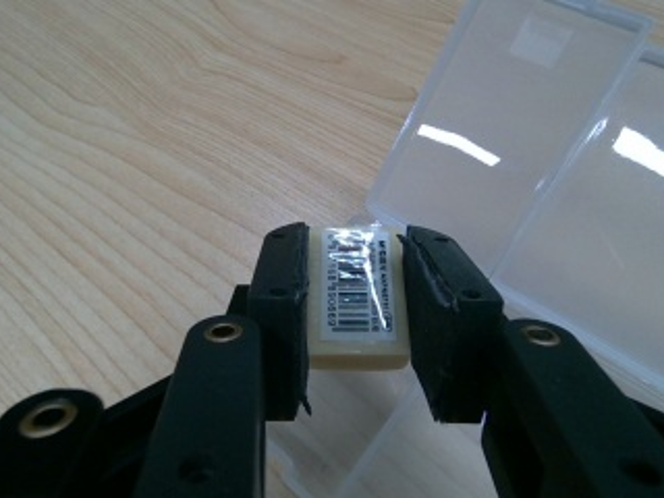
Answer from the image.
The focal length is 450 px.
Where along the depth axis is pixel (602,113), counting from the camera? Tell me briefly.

Somewhere near 11.5 cm.

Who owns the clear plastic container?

The photo can't tell us that.

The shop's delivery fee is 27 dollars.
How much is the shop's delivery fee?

27 dollars

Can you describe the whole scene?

A black two-fingered gripper is holding a small cream-coloured block with a barcode label on it. Below it is a light wood-grain surface, with a clear plastic container lying on the right.

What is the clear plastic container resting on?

A light wood-grain surface

